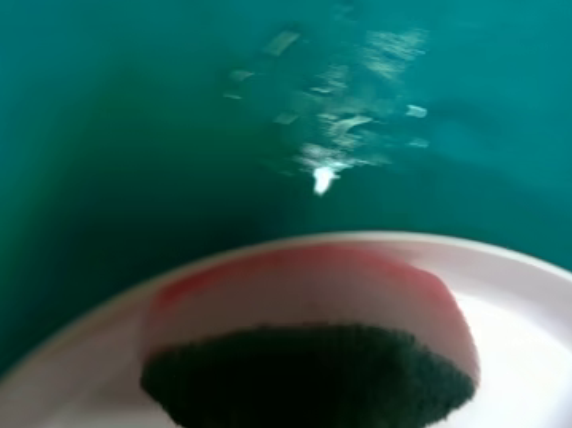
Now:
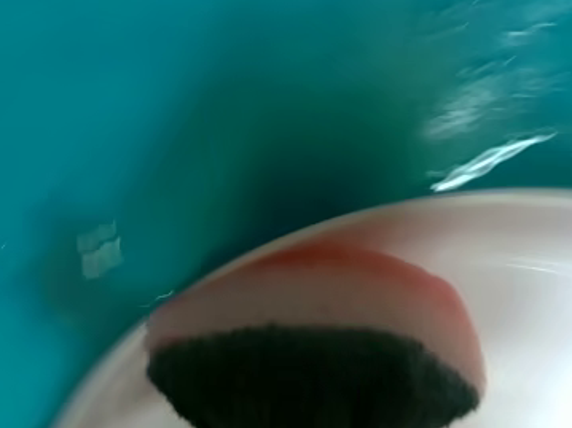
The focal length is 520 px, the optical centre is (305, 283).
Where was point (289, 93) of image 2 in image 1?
[120, 162]
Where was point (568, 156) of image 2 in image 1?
[384, 195]
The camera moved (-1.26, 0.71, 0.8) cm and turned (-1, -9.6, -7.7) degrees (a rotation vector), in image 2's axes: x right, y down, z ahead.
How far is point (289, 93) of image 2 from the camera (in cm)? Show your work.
In image 1: (120, 162)
Lens distortion: small
Without the rotation = (120, 162) rotated by (1, 9.6, 7.7) degrees = (230, 140)
Shift in x = 230 − 289 = -59 px
Pixels from centre = 230 − 305 = -75 px
Depth = (focal length × move right − pixels from centre × move ahead) / shift = (520 × (-1.26) − (-75) × 0.8) / (-59) = (-655.2 − (-60)) / (-59) = -595.2 / (-59) = 10.1 cm
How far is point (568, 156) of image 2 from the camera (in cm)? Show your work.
In image 1: (384, 195)
Lens distortion: small
Without the rotation = (384, 195) rotated by (1, 9.6, 7.7) degrees = (489, 200)
Shift in x = 489 − 568 = -79 px
Pixels from centre = 489 − 305 = 184 px
Depth = (focal length × move right − pixels from centre × move ahead) / shift = (520 × (-1.26) − 184 × 0.8) / (-79) = (-655.2 − 147.2) / (-79) = -802.4 / (-79) = 10.2 cm
